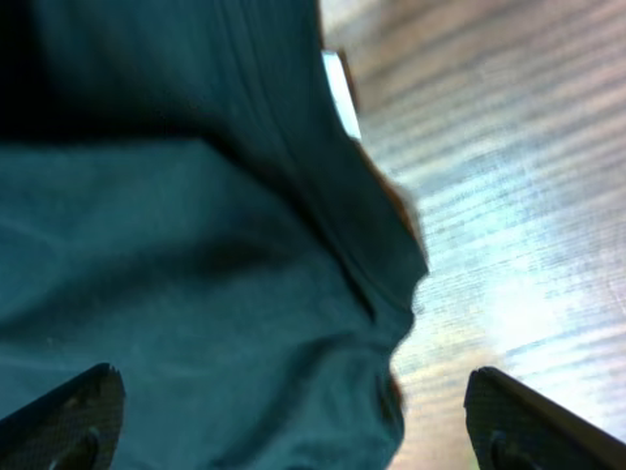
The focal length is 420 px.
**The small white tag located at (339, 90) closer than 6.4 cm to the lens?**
No

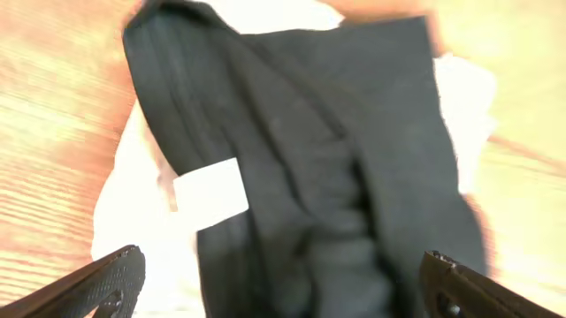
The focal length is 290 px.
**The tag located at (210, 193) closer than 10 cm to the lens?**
No

